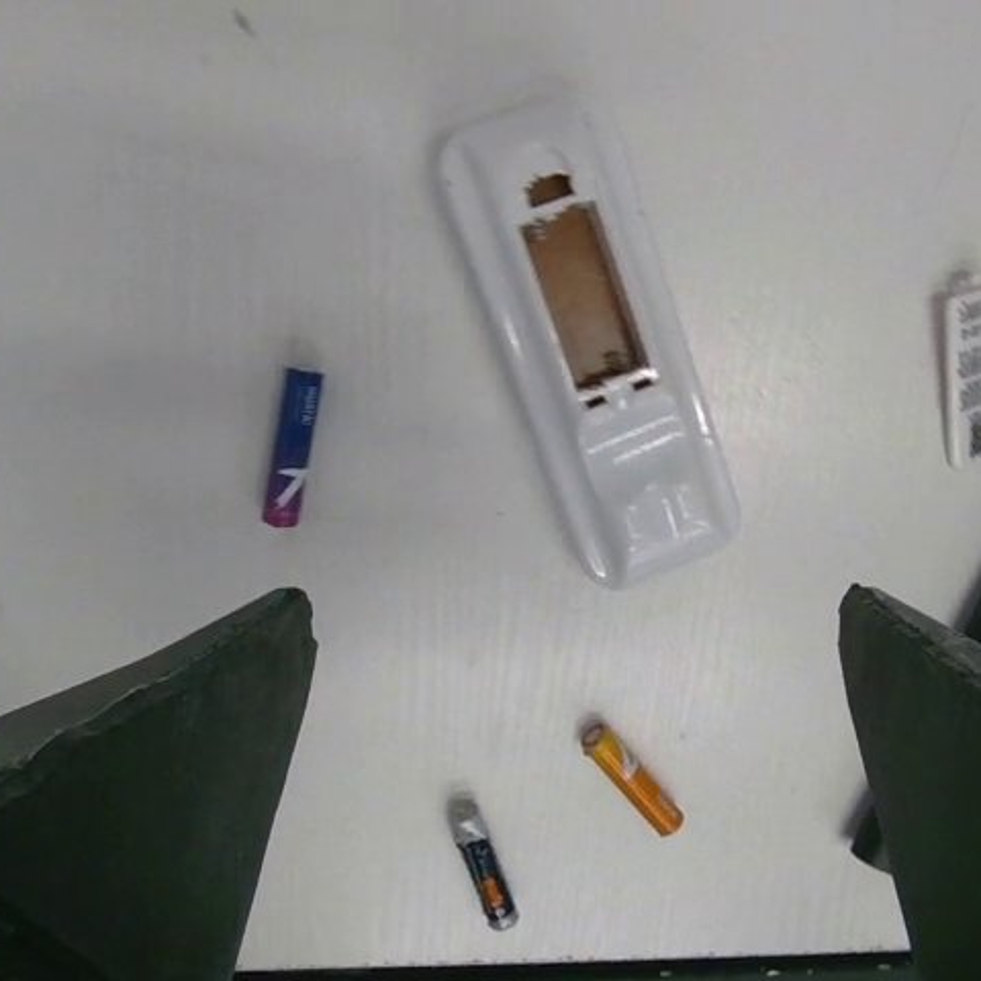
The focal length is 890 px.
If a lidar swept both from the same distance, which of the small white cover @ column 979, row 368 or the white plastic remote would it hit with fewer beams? the small white cover
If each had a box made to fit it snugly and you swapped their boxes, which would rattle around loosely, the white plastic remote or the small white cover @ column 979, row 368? the small white cover
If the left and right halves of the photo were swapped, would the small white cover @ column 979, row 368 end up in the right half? no
